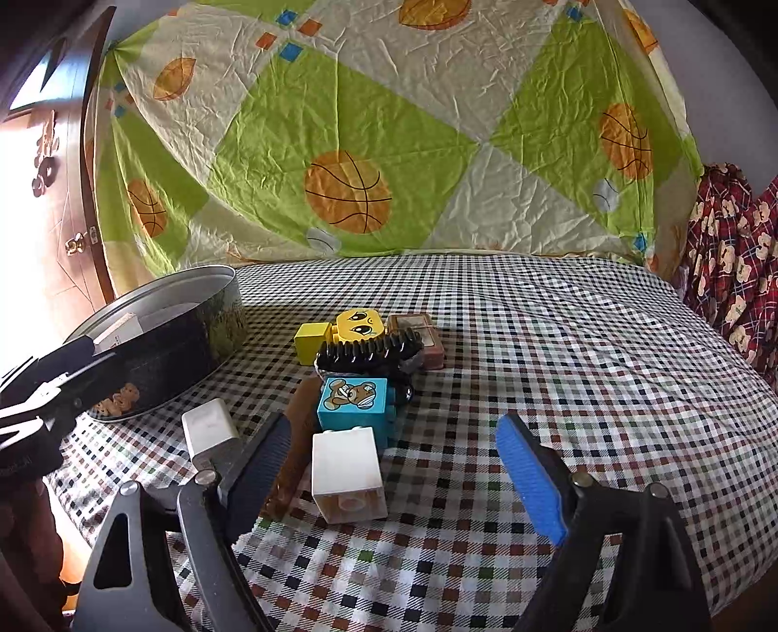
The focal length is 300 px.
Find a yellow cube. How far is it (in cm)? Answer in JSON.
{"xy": [311, 341], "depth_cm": 24.3}
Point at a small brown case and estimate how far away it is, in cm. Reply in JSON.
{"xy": [435, 353], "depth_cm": 23.4}
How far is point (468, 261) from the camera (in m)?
0.497
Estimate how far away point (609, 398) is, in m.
0.181
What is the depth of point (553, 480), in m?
0.068
